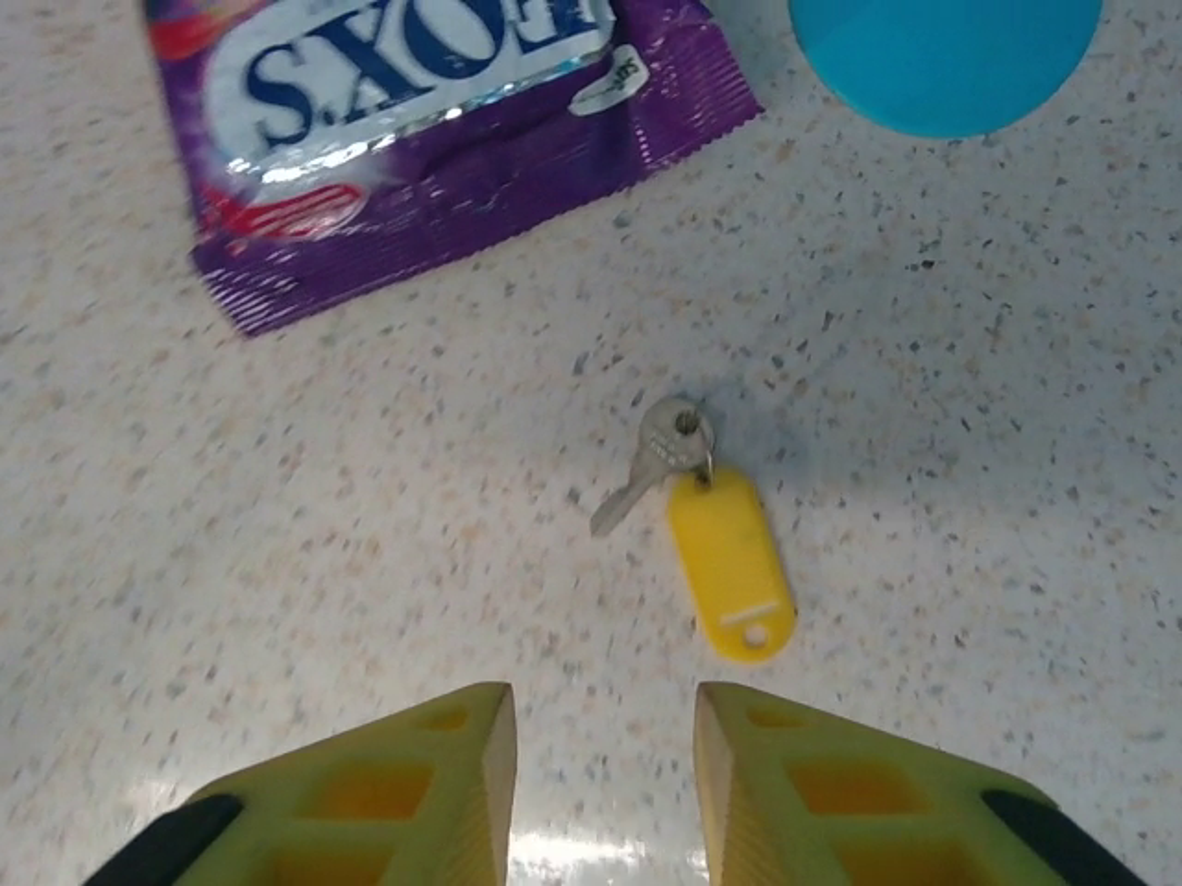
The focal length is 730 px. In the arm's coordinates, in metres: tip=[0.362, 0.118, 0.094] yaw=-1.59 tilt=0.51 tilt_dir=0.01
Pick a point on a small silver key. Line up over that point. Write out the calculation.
Small silver key: pixel (651, 467)
Where the gripper would land: (608, 609)
Error right in the image ≈ 0.010 m
Error up in the image ≈ 0.034 m
Image right, in the arm's axes = (cos(yaw), sin(yaw)) = (cos(-1.59), sin(-1.59)) = (-0.019, -1.000)
Image up, in the arm's axes = (-sin(yaw), cos(yaw)) = (1.000, -0.019)
Move = error right * image right + error up * image up = 0.010 * (-0.019, -1.000) + 0.034 * (1.000, -0.019) = (0.034, -0.011) m
Target = tip + move = (0.362, 0.118) + (0.034, -0.011) = (0.396, 0.107) m
Distance to move = sqrt(0.034^2 + (-0.011)^2) = 0.036 m
Lined up already (within 0.02 m)? 0.036 >= 0.02, so no
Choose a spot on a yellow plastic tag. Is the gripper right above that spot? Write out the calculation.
Yellow plastic tag: pixel (734, 560)
Where the gripper would land: (608, 609)
Error right in the image ≈ 0.030 m
Error up in the image ≈ 0.013 m
Image right, in the arm's axes = (cos(yaw), sin(yaw)) = (cos(-1.59), sin(-1.59)) = (-0.019, -1.000)
Image up, in the arm's axes = (-sin(yaw), cos(yaw)) = (1.000, -0.019)
Move = error right * image right + error up * image up = 0.030 * (-0.019, -1.000) + 0.013 * (1.000, -0.019) = (0.012, -0.030) m
Target = tip + move = (0.362, 0.118) + (0.012, -0.030) = (0.374, 0.088) m
Distance to move = sqrt(0.012^2 + (-0.030)^2) = 0.032 m
Lined up (within 0.02 m)? 0.032 >= 0.02, so no
